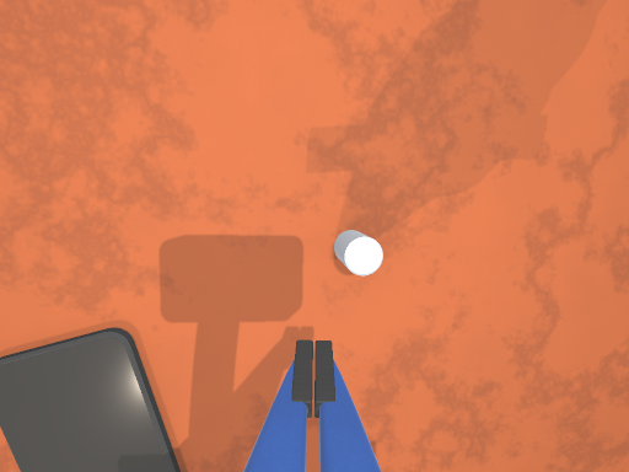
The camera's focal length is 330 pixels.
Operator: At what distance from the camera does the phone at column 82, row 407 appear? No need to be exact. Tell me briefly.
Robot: Around 17 centimetres.
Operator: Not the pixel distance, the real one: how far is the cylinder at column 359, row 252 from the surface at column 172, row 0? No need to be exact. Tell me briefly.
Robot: approx 15 centimetres
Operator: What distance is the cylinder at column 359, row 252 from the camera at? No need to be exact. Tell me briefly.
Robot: About 16 centimetres.
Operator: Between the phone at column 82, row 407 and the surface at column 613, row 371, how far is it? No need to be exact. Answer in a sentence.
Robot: I'd say 33 centimetres.
